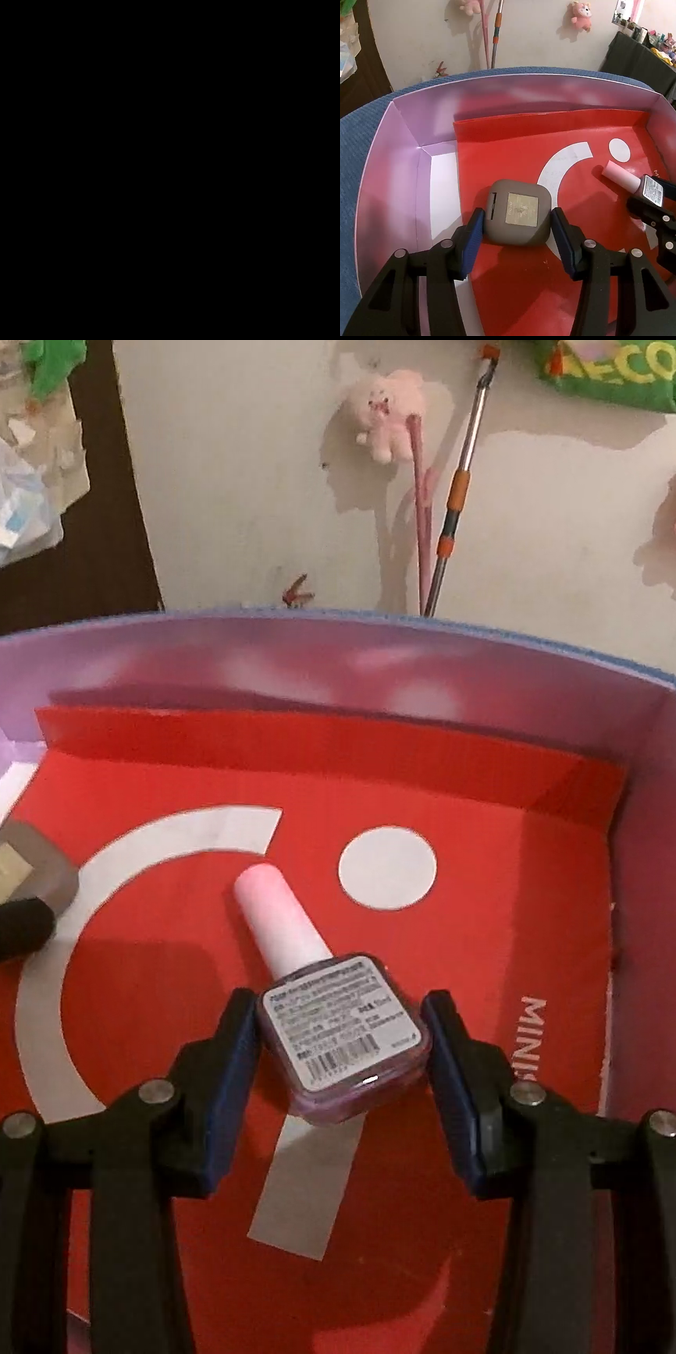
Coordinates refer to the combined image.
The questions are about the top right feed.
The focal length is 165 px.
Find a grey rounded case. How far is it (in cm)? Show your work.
Position in the image: (516, 212)
Opposite edges: (486, 210), (549, 215)
Apparent span = sqrt((549 - 486)**2 + (215 - 210)**2) = 63 px
True span ~ 4.4 cm
Depth = focal length * true span / apparent span = 165 * 4.4 / 63 = 11.5 cm
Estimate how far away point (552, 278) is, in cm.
10.5
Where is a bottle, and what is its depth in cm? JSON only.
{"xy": [639, 184], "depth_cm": 13.0}
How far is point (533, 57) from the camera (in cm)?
102.1
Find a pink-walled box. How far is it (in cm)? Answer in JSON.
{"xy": [407, 149], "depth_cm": 12.7}
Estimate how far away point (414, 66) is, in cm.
84.0
